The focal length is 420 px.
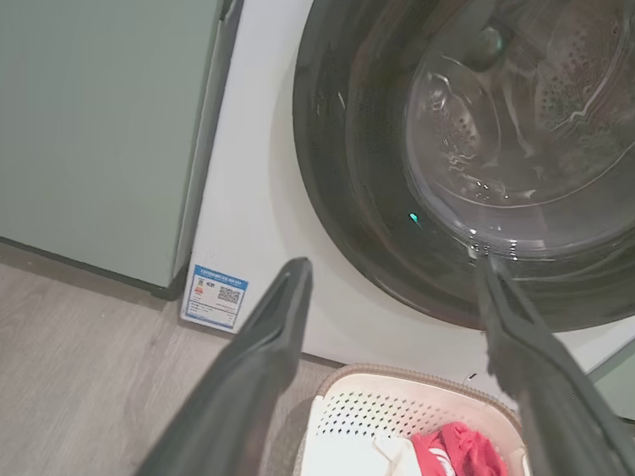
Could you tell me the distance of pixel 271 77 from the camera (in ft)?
1.299

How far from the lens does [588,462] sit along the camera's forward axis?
0.056 meters

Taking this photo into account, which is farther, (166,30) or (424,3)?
(166,30)

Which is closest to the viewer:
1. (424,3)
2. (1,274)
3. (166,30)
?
(424,3)

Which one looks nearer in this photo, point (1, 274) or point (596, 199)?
point (596, 199)

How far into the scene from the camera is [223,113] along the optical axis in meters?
0.433

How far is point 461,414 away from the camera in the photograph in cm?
56.9

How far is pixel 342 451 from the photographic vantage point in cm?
60.1

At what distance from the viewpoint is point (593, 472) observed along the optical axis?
5.5 cm

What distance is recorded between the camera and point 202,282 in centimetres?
60.8

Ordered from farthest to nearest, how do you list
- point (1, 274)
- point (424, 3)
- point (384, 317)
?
point (1, 274) > point (384, 317) > point (424, 3)

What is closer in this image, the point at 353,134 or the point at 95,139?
the point at 353,134

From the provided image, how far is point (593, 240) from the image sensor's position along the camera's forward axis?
42.9 cm

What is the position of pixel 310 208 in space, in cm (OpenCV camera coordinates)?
(-0.7, -3.4, 48.6)

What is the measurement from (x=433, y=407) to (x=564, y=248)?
28.8 cm

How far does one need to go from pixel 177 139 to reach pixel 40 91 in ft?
0.445

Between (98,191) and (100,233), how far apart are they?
7.0 centimetres

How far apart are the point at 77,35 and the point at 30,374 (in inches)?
17.15

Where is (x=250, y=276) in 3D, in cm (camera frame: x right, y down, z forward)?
(-8.5, 5.1, 58.0)

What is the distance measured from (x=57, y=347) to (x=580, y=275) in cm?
68.8

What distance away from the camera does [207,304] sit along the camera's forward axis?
63.8cm

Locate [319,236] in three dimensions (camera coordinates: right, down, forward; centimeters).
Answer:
(0.2, -0.2, 51.0)

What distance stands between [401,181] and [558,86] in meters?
0.184
